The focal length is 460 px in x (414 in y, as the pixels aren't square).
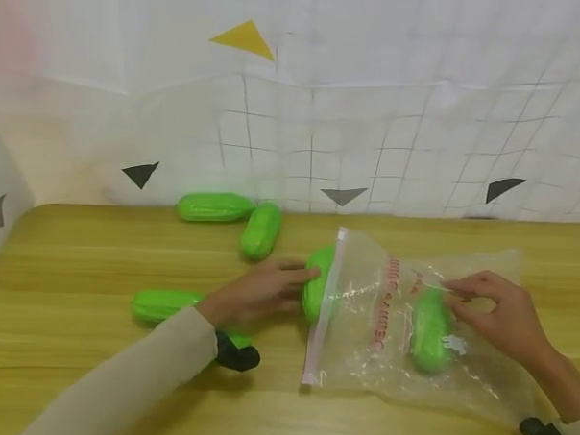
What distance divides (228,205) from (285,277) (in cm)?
23.0

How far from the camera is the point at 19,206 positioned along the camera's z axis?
2.456 ft

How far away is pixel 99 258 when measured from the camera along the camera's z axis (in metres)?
0.724

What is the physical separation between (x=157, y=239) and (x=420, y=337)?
0.438 m

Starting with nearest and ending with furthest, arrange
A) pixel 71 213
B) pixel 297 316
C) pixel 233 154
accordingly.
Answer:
pixel 297 316, pixel 233 154, pixel 71 213

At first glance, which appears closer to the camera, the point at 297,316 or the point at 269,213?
the point at 297,316

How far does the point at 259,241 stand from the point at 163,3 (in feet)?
1.192

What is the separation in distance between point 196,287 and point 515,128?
530 mm

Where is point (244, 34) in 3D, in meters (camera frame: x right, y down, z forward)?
(-0.051, -0.228, 0.511)

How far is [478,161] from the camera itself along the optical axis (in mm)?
683

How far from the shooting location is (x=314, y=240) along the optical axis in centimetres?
74.5

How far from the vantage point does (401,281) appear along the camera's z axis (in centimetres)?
59.1

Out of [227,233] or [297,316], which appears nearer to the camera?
[297,316]

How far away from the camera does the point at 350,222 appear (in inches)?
30.30

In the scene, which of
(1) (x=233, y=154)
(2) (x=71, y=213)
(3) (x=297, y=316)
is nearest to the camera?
(3) (x=297, y=316)

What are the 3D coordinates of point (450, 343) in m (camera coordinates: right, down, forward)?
(0.201, 0.175, 0.567)

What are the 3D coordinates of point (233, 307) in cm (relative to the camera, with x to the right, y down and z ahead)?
(-6.5, 11.5, 53.1)

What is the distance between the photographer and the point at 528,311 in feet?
1.671

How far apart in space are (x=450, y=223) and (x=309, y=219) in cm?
24.3

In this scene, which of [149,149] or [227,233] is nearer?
[149,149]

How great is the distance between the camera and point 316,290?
0.577m

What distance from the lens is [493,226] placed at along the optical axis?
30.58 inches

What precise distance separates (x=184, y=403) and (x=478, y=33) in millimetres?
597
